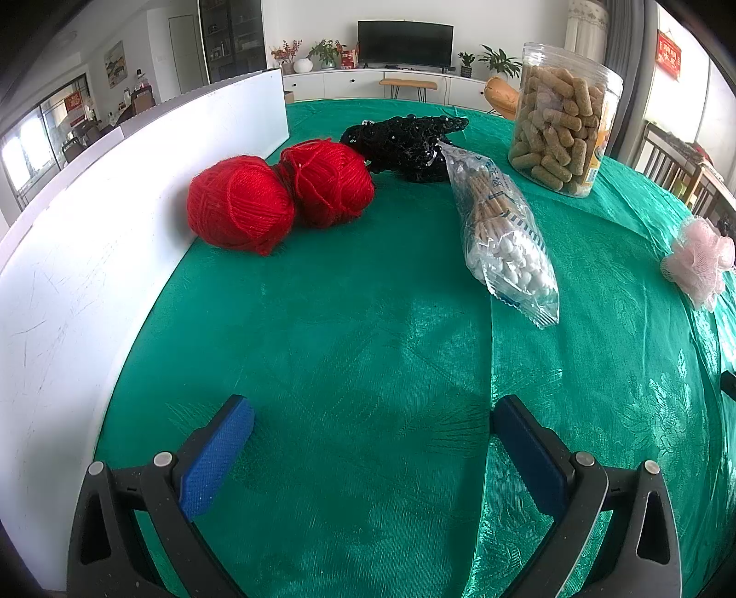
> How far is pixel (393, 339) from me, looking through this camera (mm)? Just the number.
136
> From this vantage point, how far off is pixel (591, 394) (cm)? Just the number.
11.3
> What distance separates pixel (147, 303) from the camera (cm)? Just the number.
14.4
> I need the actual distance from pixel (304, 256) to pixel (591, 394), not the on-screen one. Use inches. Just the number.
7.4
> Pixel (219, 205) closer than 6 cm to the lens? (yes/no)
No.
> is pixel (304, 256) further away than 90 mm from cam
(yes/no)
Yes.
